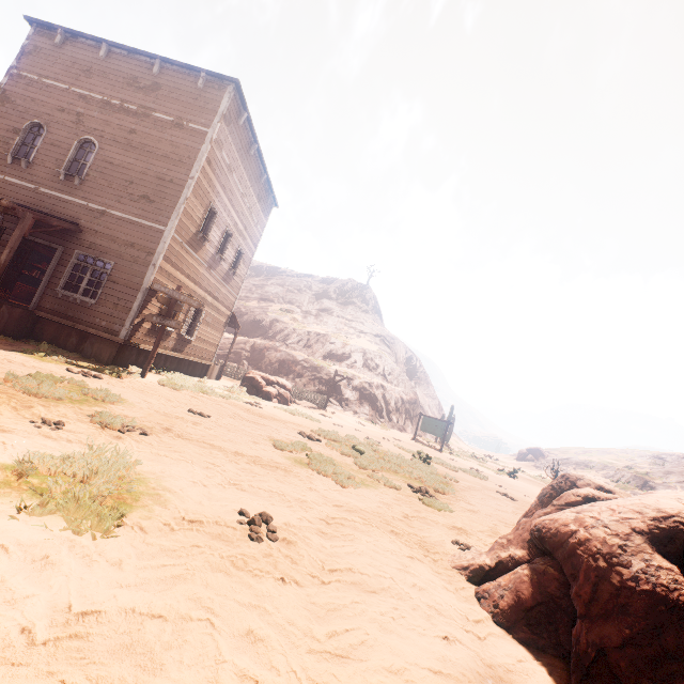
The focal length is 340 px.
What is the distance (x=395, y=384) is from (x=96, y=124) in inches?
1126

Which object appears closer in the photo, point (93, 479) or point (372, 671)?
point (372, 671)

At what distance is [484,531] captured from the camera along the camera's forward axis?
6543mm

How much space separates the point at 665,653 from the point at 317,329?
36.9 m

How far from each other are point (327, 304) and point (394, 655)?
50.8m

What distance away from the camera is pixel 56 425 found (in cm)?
455

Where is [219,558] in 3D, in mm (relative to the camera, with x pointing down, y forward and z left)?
(1788, 2826, 1011)

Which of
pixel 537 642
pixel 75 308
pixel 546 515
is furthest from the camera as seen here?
pixel 75 308

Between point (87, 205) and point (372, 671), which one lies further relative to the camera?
point (87, 205)

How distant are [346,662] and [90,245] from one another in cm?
1386

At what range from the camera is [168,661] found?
1.78 metres

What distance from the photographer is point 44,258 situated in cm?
1614

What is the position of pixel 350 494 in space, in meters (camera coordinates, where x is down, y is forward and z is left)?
(2.70, 6.06, -0.14)

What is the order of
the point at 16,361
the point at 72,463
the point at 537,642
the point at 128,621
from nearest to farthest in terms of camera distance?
the point at 128,621
the point at 537,642
the point at 72,463
the point at 16,361

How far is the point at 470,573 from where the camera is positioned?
4.04 m

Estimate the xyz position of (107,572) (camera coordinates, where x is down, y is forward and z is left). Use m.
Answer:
(1.53, 2.28, 1.56)

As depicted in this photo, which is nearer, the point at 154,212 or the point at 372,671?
the point at 372,671

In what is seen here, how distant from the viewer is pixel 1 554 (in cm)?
214

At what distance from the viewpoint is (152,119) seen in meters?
12.4

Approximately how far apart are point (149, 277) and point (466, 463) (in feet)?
64.2

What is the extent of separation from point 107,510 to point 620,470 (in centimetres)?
4136

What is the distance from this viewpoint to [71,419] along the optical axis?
16.8 feet

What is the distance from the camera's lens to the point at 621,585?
106 inches
